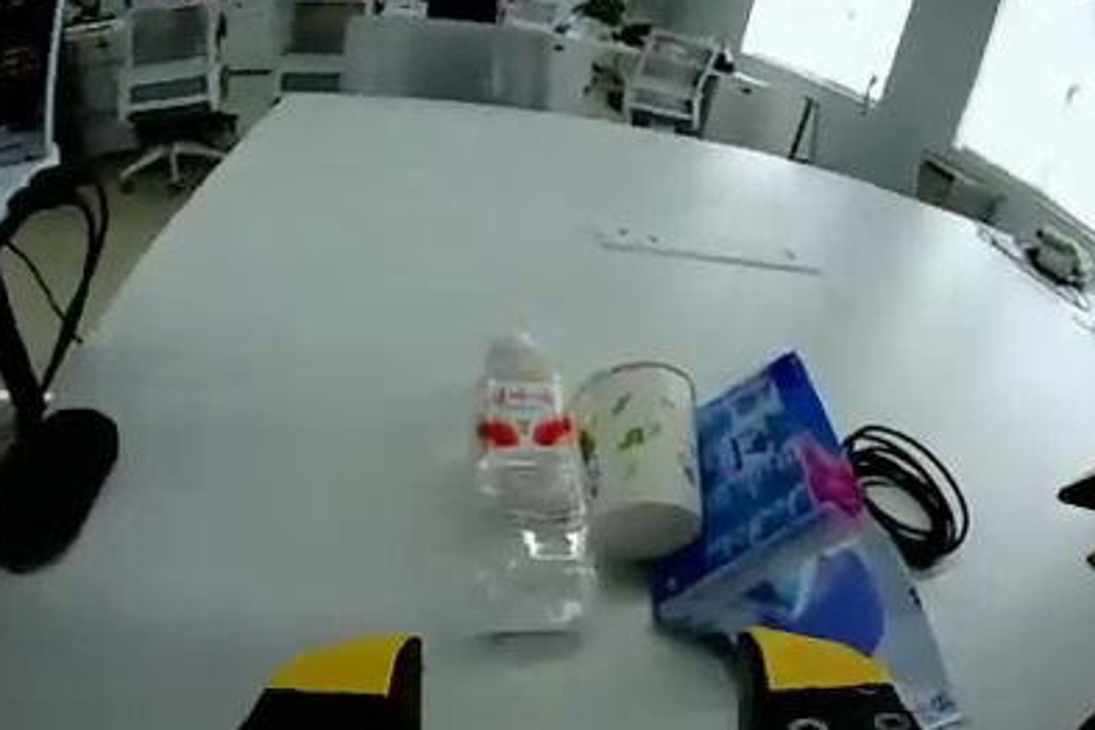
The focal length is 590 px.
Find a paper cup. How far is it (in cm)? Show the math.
Pixel: (633, 408)
Opposite edges: (631, 363), (643, 558)
Span in the image = sqrt((643 - 631)^2 + (558 - 363)^2) = 195 px
True span: about 9.5 cm
Depth = focal length * true span / span in the image = 590 * 9.5 / 195 = 28.7 cm
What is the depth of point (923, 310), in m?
0.671
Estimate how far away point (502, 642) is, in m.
0.233
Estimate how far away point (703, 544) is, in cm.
25.9
